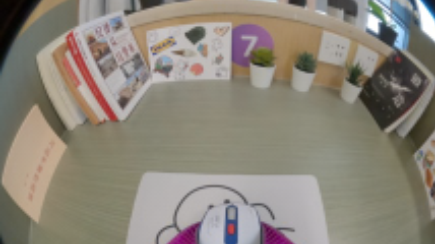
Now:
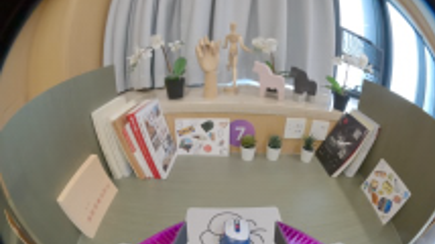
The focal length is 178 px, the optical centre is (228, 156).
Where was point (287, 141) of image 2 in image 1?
[323, 66]
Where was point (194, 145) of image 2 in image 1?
[175, 66]
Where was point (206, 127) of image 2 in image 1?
[193, 36]
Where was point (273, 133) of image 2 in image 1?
[302, 49]
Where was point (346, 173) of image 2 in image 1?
[399, 132]
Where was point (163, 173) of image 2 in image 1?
[120, 112]
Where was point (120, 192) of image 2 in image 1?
[69, 149]
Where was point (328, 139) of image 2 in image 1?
[376, 77]
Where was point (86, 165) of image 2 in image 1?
[25, 122]
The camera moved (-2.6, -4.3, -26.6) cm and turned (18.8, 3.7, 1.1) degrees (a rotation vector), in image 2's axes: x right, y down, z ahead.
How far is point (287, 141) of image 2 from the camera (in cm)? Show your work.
In image 1: (323, 66)
Lens distortion: too large to triangulate
Depth ≈ 71.7 cm
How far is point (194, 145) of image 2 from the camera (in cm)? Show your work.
In image 1: (175, 66)
Lens distortion: too large to triangulate
Depth ≈ 70.2 cm
